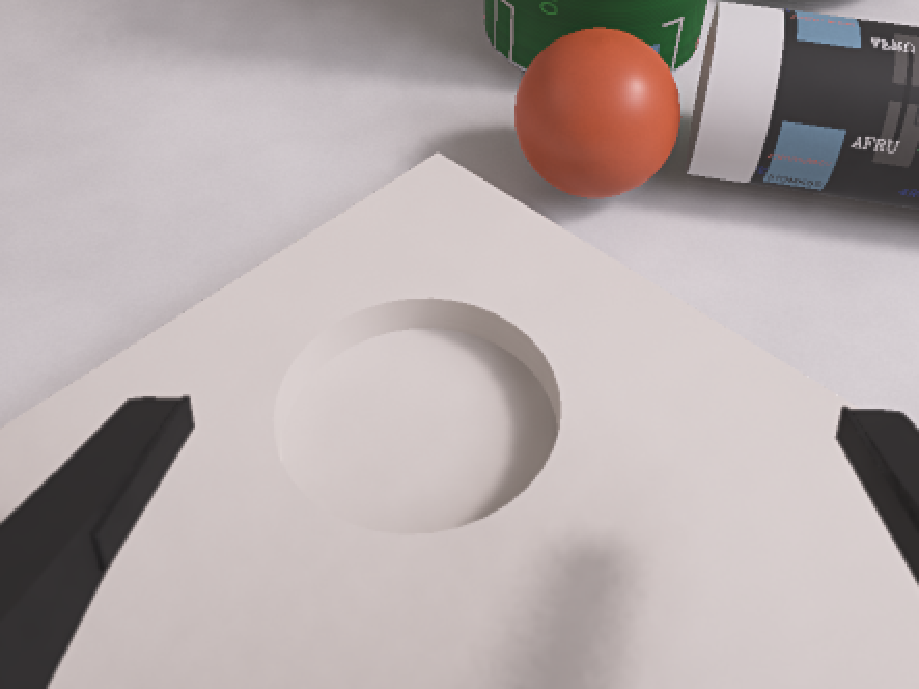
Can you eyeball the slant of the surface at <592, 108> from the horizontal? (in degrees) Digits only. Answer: 52
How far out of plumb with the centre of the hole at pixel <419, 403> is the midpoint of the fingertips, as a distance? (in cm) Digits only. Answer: 3.1
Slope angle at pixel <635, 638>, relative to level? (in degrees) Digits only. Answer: 0
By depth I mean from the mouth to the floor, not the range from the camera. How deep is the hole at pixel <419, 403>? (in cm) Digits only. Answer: 0.9
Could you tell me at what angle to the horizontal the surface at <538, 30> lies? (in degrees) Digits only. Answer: 90
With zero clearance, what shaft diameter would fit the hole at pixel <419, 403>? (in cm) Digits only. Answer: 5.2
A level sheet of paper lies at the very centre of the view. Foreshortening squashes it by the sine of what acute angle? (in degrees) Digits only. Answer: 50
